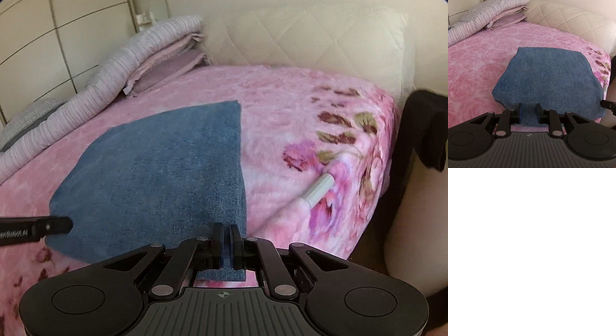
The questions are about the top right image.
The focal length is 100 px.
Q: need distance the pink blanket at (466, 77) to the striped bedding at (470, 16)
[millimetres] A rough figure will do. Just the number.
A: 695
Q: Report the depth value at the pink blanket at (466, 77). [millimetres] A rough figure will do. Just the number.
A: 263
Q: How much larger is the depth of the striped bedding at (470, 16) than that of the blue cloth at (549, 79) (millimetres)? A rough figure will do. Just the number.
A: 343
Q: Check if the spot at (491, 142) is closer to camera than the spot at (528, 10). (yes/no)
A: Yes
